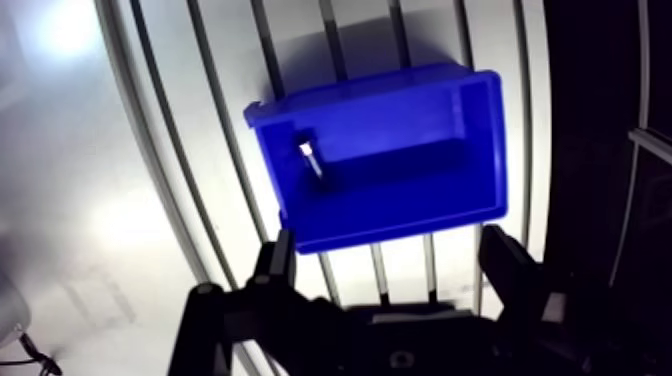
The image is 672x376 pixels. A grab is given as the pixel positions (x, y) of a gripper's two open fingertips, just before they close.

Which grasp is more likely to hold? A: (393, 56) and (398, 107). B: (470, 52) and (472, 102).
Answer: A

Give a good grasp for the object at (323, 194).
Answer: [[373, 63], [383, 108]]

